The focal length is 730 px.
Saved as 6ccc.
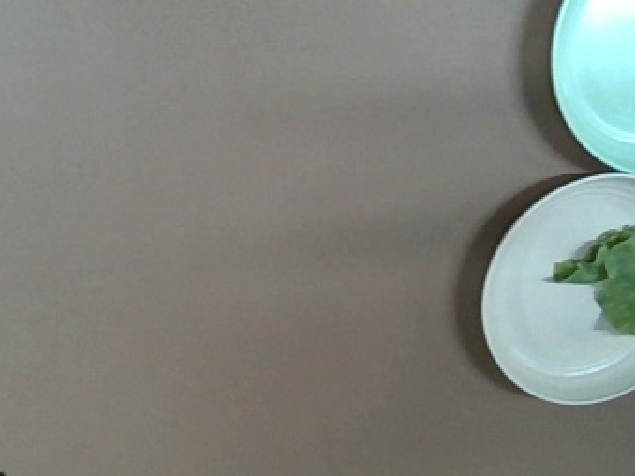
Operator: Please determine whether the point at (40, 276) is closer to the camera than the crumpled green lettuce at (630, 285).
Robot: yes
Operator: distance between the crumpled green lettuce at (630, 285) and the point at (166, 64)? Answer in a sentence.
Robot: The crumpled green lettuce at (630, 285) and the point at (166, 64) sit about 410 millimetres from each other.
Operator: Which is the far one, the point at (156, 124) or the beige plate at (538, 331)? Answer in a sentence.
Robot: Out of the point at (156, 124) and the beige plate at (538, 331), the one further from the camera is the beige plate at (538, 331).
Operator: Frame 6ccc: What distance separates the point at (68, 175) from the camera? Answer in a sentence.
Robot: The point at (68, 175) appears at a camera distance of 514 millimetres.
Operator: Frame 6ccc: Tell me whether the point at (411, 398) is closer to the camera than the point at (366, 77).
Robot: no
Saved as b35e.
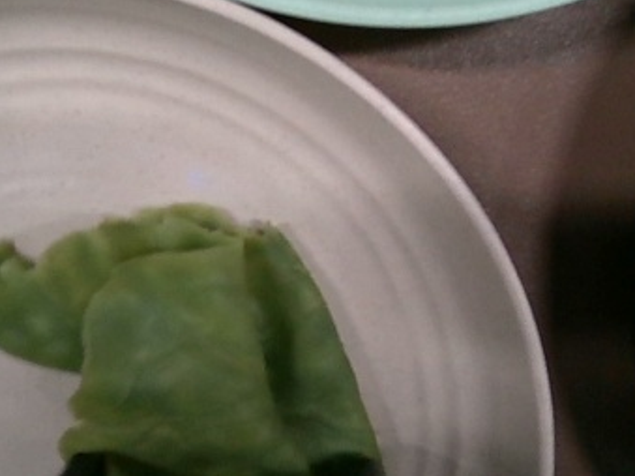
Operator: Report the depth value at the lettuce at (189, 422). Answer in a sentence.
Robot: The lettuce at (189, 422) lies at roughly 133 millimetres from the camera.
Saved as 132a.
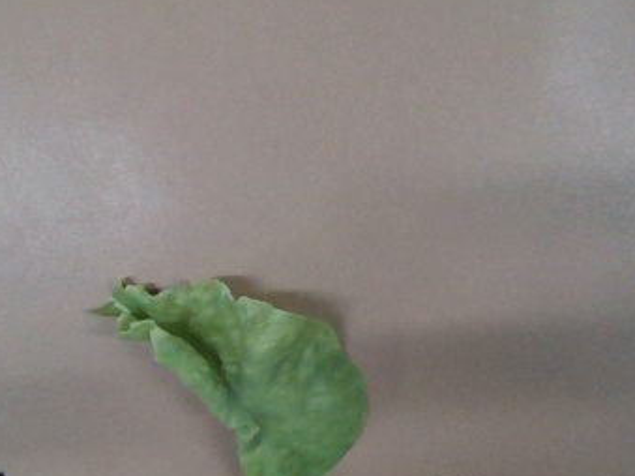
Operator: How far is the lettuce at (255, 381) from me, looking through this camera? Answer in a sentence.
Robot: The estimated depth of the lettuce at (255, 381) from the camera is 316 millimetres.
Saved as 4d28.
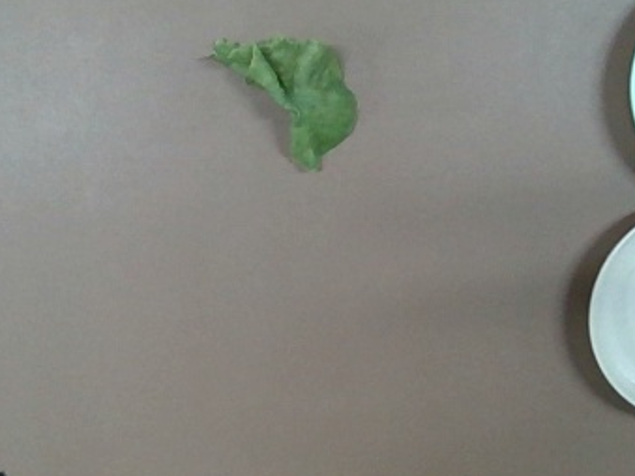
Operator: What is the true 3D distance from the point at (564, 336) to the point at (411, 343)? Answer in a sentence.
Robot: As the crow flies, the point at (564, 336) to the point at (411, 343) is 138 millimetres.
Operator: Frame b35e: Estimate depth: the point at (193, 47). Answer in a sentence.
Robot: In camera coordinates, the point at (193, 47) has a depth of 134 millimetres.
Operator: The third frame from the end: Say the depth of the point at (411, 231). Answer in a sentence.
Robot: Seen from the camera, the point at (411, 231) lies at a depth of 145 millimetres.
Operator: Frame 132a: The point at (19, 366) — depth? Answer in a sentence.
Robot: Looking through the camera, the point at (19, 366) is about 350 millimetres away.
